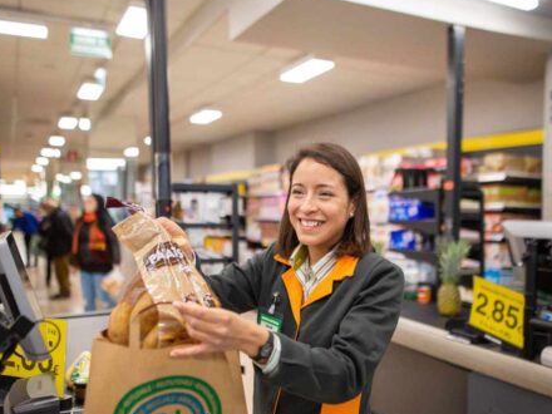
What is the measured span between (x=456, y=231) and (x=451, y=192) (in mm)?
367

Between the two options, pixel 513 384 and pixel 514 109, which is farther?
pixel 514 109

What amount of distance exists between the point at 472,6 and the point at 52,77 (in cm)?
651

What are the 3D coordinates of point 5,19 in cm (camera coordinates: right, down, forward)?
(-290, -201, 558)

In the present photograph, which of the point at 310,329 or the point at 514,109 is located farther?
the point at 514,109

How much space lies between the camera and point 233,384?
107cm

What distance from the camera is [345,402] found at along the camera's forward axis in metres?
1.23

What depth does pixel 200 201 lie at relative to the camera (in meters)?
5.44

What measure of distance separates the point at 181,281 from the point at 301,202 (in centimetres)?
45

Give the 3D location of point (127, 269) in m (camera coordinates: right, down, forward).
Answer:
(-1.57, 0.66, 5.40)

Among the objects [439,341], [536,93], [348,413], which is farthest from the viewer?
[536,93]

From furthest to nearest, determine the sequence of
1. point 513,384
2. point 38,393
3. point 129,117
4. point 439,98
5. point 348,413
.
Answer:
1. point 129,117
2. point 439,98
3. point 513,384
4. point 38,393
5. point 348,413

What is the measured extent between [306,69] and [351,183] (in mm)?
5808

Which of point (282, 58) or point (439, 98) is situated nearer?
point (282, 58)

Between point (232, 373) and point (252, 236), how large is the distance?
791 centimetres

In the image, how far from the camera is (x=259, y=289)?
5.45 ft

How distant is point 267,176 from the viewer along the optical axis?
8.48 metres

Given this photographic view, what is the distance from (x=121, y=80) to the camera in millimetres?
8601

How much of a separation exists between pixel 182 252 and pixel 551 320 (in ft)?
5.84

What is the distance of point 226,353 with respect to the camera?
1.06 m

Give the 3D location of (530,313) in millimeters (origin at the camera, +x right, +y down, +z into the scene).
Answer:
(1130, 472, 2171)

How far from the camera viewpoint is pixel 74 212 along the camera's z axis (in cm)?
1045

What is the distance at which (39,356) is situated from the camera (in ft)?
3.82
